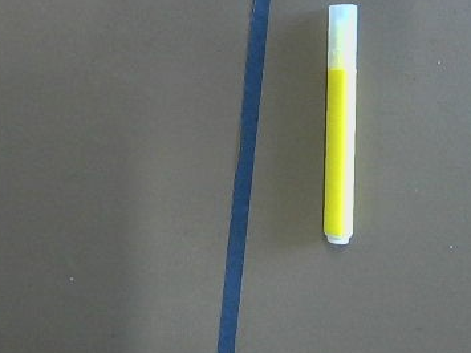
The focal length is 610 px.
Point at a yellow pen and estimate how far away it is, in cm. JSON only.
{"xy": [338, 220], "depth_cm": 34.1}
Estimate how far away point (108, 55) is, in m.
0.352
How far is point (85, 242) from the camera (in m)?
0.356
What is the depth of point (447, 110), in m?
0.347
